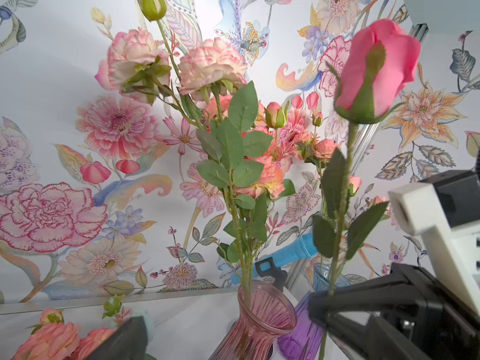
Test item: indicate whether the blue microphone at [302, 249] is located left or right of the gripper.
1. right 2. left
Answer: 1.
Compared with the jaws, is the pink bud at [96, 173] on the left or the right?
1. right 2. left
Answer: 2.
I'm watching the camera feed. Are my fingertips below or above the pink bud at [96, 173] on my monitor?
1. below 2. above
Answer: 1.
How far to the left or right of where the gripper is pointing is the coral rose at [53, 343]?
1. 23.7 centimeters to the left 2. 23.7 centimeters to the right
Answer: 1.
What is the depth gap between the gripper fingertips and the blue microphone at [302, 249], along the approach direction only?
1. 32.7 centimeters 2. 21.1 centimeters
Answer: 1.
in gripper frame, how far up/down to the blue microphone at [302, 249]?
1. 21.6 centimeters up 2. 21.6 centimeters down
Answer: 2.
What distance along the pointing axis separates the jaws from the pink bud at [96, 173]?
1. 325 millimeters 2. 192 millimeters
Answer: 1.
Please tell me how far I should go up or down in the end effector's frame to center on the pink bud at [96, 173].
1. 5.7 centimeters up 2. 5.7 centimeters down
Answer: 2.
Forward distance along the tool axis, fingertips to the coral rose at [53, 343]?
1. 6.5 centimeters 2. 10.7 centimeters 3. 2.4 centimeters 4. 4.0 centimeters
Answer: 2.
